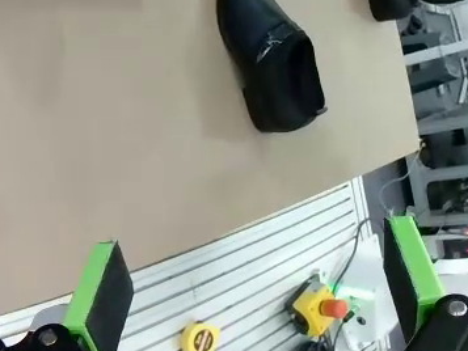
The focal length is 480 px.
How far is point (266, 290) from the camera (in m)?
0.83
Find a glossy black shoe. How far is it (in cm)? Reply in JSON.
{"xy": [270, 51], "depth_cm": 61.8}
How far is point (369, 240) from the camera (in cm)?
106.3
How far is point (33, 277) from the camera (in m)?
0.42
